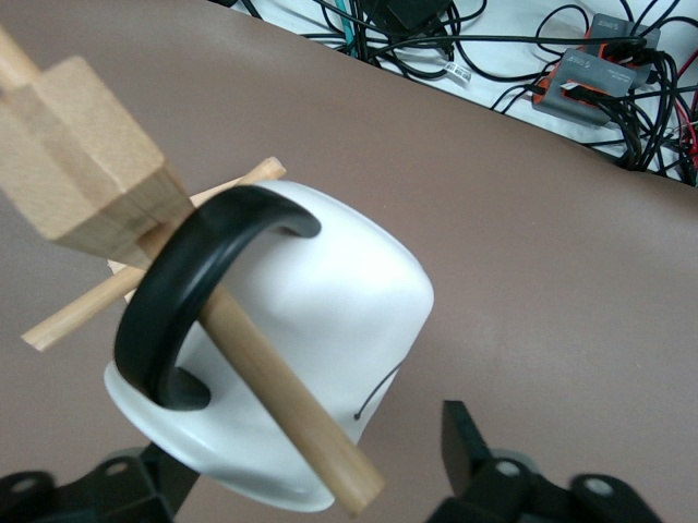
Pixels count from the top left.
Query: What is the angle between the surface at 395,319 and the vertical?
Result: Roughly 67 deg.
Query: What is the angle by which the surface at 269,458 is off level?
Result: Roughly 3 deg.
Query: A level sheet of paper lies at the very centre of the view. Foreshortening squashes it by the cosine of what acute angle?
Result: Roughly 14 deg.
